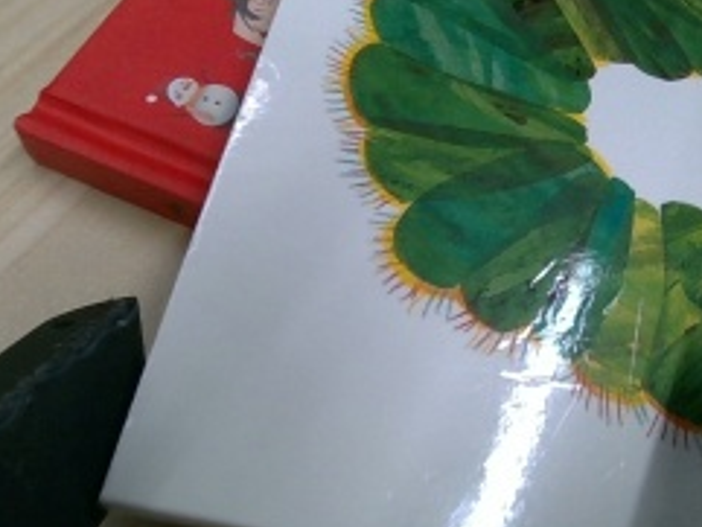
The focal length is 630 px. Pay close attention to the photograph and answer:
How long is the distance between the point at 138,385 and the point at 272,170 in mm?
35

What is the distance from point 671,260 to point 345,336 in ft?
0.173

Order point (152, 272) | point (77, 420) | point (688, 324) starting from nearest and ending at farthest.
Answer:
point (77, 420) → point (688, 324) → point (152, 272)

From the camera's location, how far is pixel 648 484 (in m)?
0.078

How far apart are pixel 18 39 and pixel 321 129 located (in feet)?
0.255

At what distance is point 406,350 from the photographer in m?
0.081

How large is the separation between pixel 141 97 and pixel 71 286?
1.43 inches

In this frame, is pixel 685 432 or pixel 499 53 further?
pixel 499 53

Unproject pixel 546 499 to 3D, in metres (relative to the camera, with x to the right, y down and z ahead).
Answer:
(0.024, 0.029, 0.075)

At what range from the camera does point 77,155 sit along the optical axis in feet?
0.373

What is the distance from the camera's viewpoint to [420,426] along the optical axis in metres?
0.077

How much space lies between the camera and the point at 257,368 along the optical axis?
0.256 feet

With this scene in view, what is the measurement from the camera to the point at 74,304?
4.39 inches

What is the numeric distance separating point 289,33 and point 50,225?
0.180 feet

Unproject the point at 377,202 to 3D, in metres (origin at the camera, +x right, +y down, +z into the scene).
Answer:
(0.004, -0.009, 0.091)

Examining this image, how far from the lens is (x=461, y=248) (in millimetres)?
89

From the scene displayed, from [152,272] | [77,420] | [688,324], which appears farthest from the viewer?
[152,272]

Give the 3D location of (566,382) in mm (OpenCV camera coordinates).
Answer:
(29, 16, 82)

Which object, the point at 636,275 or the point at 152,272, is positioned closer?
the point at 636,275

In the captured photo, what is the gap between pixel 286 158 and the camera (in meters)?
0.093

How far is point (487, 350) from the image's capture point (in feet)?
0.271

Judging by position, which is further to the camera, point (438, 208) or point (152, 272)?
point (152, 272)
